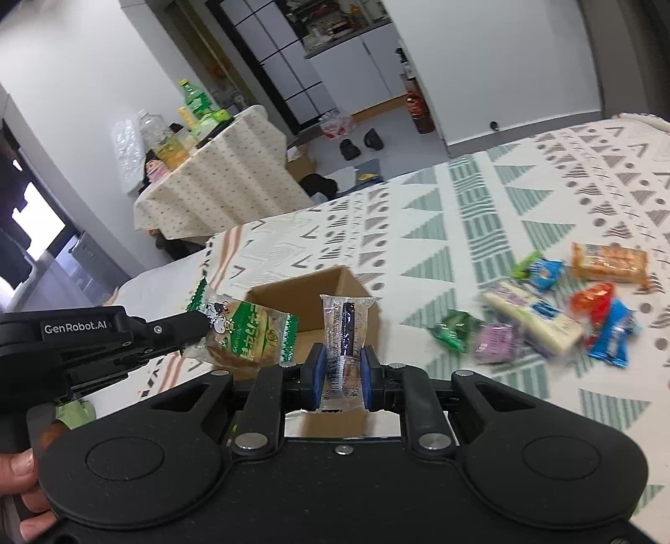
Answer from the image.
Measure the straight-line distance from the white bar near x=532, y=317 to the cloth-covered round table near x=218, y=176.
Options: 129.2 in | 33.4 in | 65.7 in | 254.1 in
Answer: 33.4 in
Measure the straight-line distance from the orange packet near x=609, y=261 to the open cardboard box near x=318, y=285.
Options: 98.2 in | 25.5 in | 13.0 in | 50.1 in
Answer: 13.0 in
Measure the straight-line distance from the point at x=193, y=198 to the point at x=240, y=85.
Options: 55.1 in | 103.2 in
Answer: 103.2 in
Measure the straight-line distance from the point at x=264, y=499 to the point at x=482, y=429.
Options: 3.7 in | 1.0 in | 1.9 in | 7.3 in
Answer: 1.9 in
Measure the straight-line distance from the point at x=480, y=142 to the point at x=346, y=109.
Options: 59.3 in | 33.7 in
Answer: 59.3 in
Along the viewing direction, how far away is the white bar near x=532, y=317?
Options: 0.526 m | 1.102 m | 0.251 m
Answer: 0.251 m
